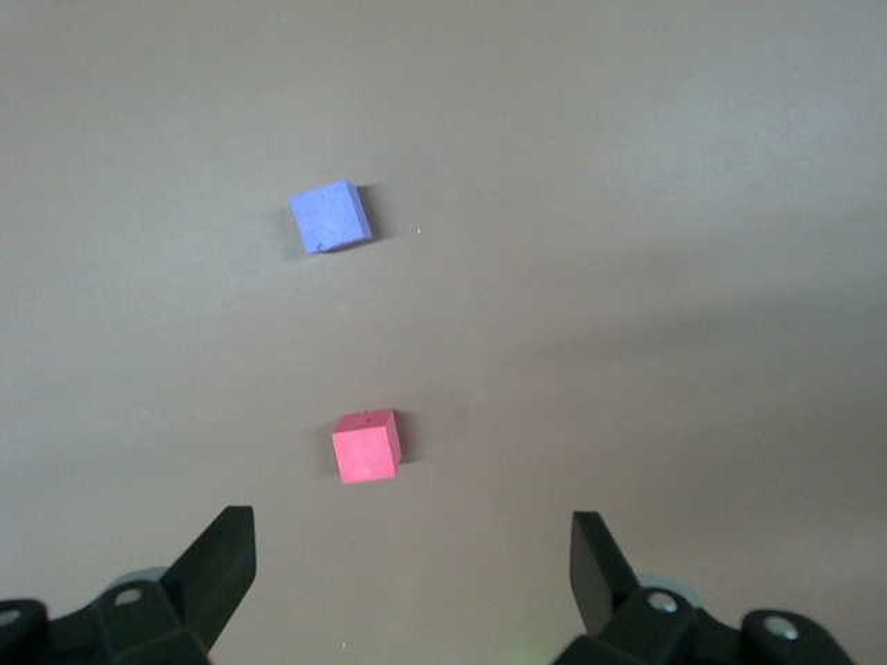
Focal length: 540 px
Projected onto the approach axis, the distance from the fingertips to the purple-blue cube at column 330, row 218 comes to 38.6 centimeters.
Projected onto the approach axis, the distance from the fingertips to the pinkish-red cube at column 365, row 437 comes to 40.7 centimeters.
I need to move sideways to line up with the purple-blue cube at column 330, row 218, and the move is 10.7 centimeters to the left.
Relative to my fingers, the pinkish-red cube at column 365, row 437 is on my left.
